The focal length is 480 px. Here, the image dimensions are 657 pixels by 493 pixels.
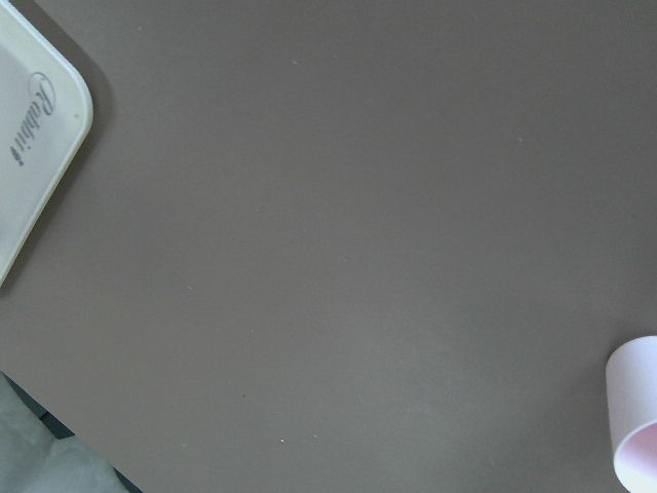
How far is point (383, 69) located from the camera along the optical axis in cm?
28.8

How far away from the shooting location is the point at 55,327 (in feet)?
1.598

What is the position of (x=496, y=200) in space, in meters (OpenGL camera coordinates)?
(0.106, 0.031, -0.303)

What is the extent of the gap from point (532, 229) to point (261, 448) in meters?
0.338

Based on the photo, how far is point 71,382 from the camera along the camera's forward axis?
0.522 m

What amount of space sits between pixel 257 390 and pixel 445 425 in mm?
170

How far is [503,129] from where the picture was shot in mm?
284

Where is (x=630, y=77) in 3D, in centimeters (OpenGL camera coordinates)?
(16.2, 9.2, -25.4)

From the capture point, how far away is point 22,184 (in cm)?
40.8

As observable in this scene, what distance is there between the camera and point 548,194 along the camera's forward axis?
29.3 cm

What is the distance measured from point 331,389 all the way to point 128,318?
0.661ft

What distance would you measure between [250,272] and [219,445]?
223 millimetres

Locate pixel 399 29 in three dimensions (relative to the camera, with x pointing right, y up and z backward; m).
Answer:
(0.041, 0.127, -0.276)

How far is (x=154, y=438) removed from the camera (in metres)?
0.524

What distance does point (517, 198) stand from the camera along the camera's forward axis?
29.9cm

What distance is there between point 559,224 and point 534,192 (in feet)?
0.087

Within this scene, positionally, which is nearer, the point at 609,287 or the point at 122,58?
the point at 609,287

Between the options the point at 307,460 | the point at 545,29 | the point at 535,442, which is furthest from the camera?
the point at 307,460

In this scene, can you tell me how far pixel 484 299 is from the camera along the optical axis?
33.6 centimetres

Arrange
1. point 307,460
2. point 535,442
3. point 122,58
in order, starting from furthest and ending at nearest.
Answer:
1. point 307,460
2. point 535,442
3. point 122,58

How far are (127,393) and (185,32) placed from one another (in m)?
0.368

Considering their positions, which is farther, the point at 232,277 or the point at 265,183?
the point at 232,277

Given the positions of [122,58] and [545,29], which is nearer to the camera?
[545,29]
